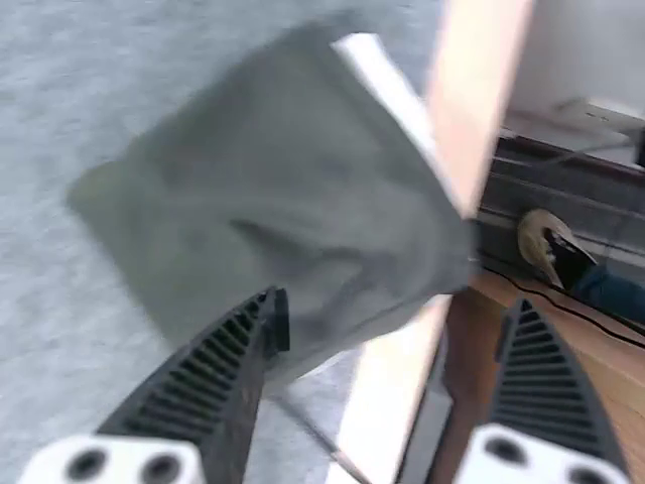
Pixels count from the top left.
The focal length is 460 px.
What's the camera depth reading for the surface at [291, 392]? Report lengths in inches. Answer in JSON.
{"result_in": 10.7}

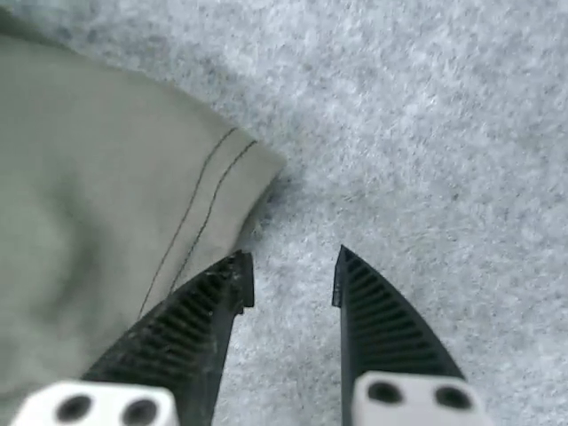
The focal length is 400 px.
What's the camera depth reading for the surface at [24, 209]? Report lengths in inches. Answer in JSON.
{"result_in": 5.5}

